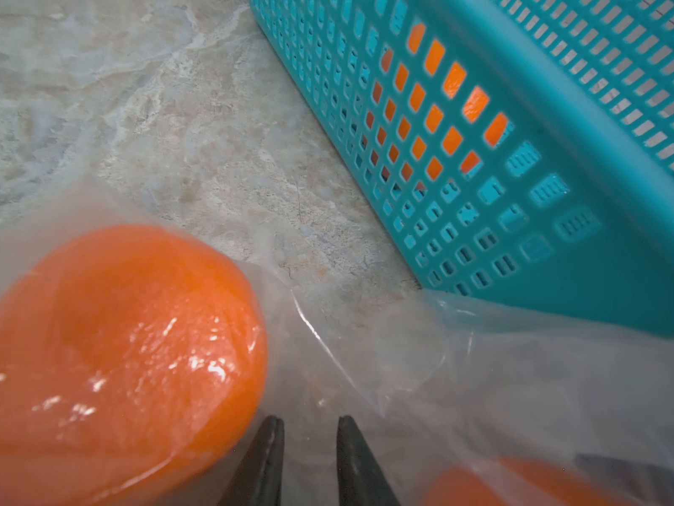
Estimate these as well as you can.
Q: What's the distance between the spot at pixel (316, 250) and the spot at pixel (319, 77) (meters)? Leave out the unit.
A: 0.097
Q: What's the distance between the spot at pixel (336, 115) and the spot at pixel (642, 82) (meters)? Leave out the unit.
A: 0.218
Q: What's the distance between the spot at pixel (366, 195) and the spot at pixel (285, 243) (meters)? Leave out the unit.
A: 0.057
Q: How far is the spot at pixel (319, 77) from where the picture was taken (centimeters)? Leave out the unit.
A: 17.0
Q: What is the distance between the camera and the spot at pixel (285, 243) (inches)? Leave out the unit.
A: 5.8
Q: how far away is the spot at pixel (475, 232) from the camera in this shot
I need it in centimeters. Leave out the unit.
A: 10.9
